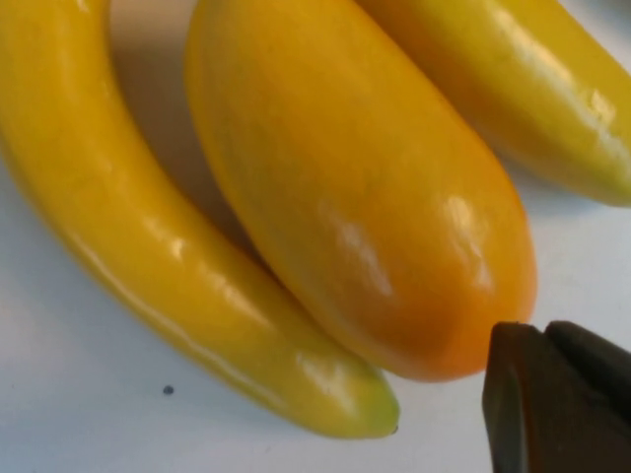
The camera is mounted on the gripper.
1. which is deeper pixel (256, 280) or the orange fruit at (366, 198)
pixel (256, 280)
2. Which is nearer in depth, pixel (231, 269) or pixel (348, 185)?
pixel (348, 185)
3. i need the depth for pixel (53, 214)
15.0 cm
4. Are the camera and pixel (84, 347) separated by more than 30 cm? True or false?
false
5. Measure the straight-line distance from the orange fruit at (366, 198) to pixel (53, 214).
7.9 cm
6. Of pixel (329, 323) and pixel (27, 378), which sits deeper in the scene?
pixel (27, 378)
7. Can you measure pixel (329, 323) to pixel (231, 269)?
3.2 cm
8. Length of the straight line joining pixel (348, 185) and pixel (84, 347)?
11.7 cm
